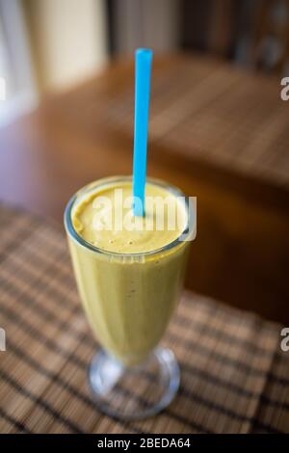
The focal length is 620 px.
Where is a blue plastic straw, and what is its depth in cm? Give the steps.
Location: (141, 126)
Endpoints: (137, 215), (143, 49)
Size in pixels = √((143 − 137)² + (215 − 49)²) = 166 px
Real size ≈ 10.4 cm
Distance from the camera = focal length × real size ÷ size in pixels = 620 × 10.4 ÷ 166 = 38.8 cm
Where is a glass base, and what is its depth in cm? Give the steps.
Location: (134, 385)
Endpoints: (92, 390), (179, 379)
Size in pixels = √((179 − 92)² + (390 − 379)²) = 88 px
Real size ≈ 7.0 cm
Distance from the camera = focal length × real size ÷ size in pixels = 620 × 7.0 ÷ 88 = 49.3 cm
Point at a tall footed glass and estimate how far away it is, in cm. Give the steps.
Location: (130, 313)
Endpoints: (118, 176), (138, 417)
Size in pixels = √((138 − 118)² + (417 − 176)²) = 242 px
Real size ≈ 17.7 cm
Distance from the camera = focal length × real size ÷ size in pixels = 620 × 17.7 ÷ 242 = 45.3 cm
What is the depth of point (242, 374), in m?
0.49
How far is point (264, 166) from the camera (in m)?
0.65
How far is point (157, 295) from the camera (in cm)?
43.6
